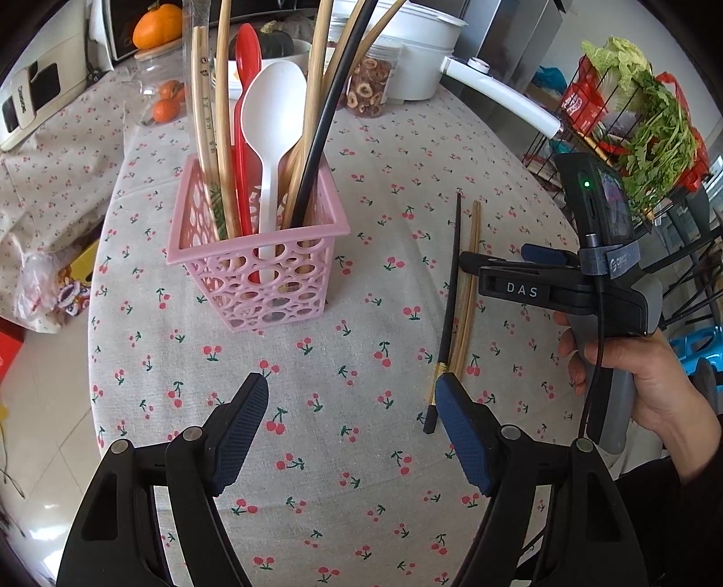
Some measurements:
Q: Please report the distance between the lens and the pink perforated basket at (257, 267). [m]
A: 0.123 m
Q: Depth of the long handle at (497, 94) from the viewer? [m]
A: 0.290 m
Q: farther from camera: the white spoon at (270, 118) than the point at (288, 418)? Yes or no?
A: no
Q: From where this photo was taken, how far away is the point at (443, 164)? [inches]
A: 12.2 in
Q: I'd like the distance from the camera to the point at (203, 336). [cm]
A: 17.9 cm
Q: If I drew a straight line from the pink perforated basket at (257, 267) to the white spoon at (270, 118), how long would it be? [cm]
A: 7.8 cm
